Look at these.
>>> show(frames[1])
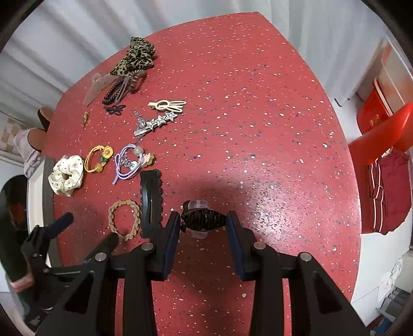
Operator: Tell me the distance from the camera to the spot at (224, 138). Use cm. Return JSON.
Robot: {"result_cm": 17.8}
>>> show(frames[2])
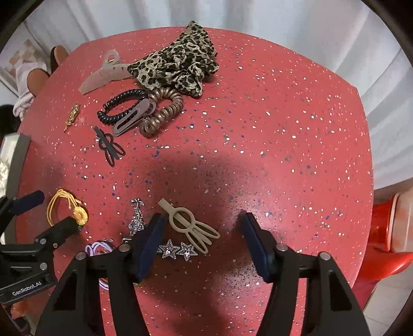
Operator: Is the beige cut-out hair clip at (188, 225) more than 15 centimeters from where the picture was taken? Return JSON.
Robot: {"result": false}
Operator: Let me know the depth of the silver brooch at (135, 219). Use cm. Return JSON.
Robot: {"result_cm": 12.6}
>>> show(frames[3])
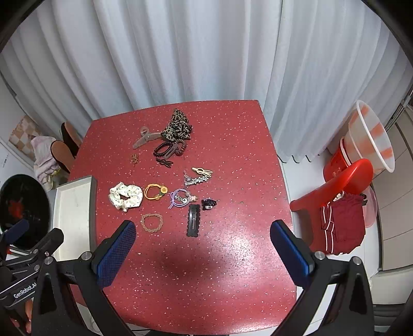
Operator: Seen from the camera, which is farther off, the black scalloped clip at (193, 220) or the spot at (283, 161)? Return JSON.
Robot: {"result": "spot at (283, 161)"}
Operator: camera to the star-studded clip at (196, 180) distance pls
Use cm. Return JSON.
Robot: {"result_cm": 42.4}
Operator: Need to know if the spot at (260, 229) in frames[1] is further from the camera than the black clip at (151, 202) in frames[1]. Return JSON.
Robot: {"result": false}
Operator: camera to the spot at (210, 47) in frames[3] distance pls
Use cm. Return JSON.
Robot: {"result_cm": 44.4}
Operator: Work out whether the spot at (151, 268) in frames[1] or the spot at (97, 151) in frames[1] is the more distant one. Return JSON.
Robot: {"result": "spot at (97, 151) in frames[1]"}
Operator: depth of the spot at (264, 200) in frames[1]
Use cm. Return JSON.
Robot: {"result_cm": 15.4}
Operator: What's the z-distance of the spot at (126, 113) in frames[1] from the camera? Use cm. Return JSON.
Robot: {"result_cm": 23.0}
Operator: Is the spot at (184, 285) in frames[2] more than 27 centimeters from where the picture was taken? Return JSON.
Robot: {"result": false}
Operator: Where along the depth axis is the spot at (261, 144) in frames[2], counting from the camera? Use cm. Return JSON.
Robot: {"result_cm": 14.4}
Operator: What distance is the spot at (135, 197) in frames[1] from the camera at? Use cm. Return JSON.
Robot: {"result_cm": 19.1}
